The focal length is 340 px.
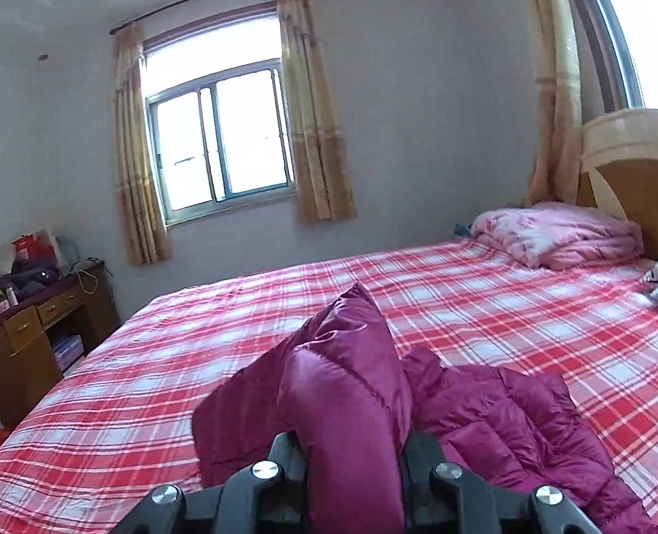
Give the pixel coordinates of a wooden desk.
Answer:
[34,337]

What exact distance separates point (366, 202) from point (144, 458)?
1.998 metres

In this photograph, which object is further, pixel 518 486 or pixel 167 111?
pixel 167 111

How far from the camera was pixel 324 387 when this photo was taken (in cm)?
9.2

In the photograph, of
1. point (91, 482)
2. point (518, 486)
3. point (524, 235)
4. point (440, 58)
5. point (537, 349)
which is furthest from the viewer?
point (440, 58)

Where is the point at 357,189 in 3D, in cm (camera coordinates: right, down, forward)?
(18.0, -51.0, 216.3)

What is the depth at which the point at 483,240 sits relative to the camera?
121.5 centimetres

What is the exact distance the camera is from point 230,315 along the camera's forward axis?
936mm

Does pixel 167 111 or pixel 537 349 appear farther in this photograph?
pixel 167 111

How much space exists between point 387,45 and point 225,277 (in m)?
1.988

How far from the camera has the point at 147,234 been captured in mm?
2080

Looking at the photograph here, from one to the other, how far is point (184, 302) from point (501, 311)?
1.080 metres

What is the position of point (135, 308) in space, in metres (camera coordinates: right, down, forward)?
(-1.499, 0.266, 2.273)

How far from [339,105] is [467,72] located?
0.976m

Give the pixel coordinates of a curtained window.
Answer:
(219, 135)

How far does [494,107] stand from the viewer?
1.826 m

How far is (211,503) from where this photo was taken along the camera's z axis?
0.063 meters

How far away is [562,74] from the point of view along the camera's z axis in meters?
0.963

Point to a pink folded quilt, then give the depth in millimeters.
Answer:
(561, 233), 868 millimeters

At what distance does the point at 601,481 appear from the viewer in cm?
18.1
